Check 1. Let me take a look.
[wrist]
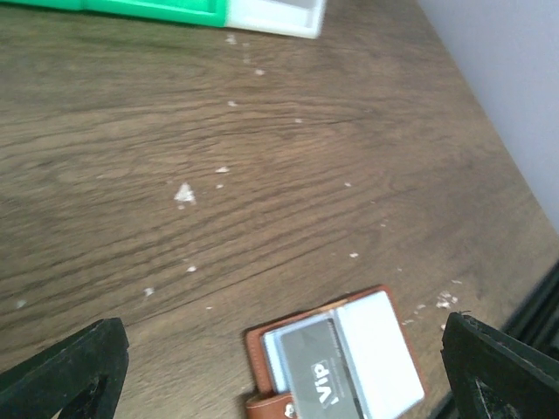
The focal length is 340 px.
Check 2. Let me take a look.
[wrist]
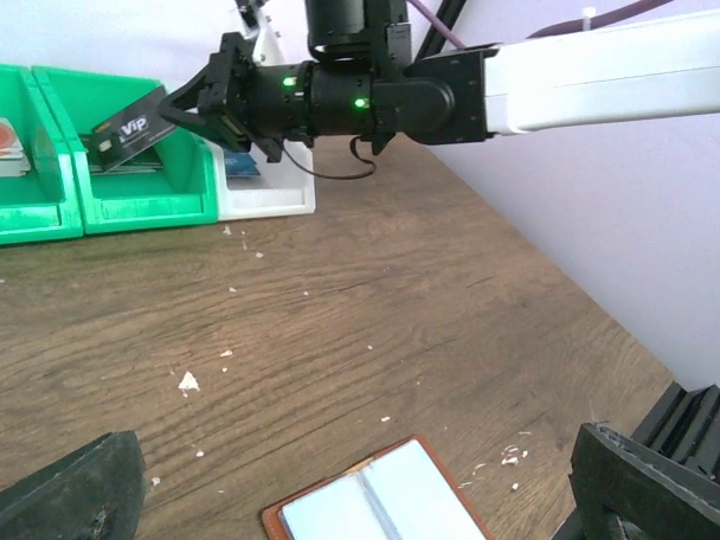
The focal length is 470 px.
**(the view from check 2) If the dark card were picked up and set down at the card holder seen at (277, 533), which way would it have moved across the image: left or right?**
right

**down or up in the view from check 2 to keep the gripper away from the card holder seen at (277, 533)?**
up

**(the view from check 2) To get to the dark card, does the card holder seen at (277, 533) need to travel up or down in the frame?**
up

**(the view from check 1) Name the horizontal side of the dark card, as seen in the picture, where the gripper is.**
left

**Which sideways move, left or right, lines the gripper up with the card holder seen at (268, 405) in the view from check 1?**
left

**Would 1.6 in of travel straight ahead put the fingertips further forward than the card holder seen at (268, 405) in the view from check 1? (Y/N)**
N

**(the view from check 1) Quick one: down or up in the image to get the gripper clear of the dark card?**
up

